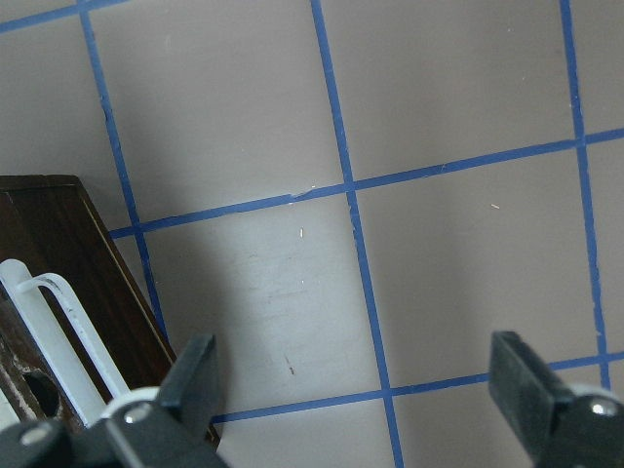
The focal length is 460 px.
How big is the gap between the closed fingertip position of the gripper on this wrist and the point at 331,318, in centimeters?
34.5

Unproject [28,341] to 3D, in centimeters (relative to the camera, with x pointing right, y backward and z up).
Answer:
(-21.6, -33.8, -8.1)

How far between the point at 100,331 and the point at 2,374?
4.45 inches

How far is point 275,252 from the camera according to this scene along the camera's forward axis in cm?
49.2

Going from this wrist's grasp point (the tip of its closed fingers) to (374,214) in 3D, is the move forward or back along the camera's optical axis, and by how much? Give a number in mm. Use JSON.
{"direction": "forward", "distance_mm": 320}

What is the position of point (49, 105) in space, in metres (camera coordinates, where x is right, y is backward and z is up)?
(-0.286, -0.482, 0.134)

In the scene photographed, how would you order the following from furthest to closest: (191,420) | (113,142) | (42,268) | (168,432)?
(113,142)
(42,268)
(191,420)
(168,432)

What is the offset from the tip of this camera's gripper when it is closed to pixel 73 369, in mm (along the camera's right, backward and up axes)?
(-203, -195, -68)

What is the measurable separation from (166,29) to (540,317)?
0.491 m

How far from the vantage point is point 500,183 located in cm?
46.7

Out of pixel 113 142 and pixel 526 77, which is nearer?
pixel 526 77

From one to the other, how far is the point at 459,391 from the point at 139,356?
0.340 m

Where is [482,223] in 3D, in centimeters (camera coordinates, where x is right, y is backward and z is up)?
(16.9, -47.4, 0.9)

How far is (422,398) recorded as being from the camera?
507 mm

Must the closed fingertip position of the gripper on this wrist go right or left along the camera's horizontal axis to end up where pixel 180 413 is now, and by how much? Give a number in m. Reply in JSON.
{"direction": "left", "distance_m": 0.044}

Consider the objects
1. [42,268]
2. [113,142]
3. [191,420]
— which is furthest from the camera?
[113,142]

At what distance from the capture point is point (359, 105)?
46.4cm

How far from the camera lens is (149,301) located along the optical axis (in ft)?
1.665

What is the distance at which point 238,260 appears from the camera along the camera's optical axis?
1.626 ft

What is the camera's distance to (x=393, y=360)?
0.502m

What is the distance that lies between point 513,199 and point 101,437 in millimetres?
452

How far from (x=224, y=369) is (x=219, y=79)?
315 millimetres

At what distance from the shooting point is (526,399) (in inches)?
4.64

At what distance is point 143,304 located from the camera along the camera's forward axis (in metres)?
0.494

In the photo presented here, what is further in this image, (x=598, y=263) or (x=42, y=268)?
(x=598, y=263)

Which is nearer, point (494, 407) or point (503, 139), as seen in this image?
point (503, 139)

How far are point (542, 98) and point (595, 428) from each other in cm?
43.2
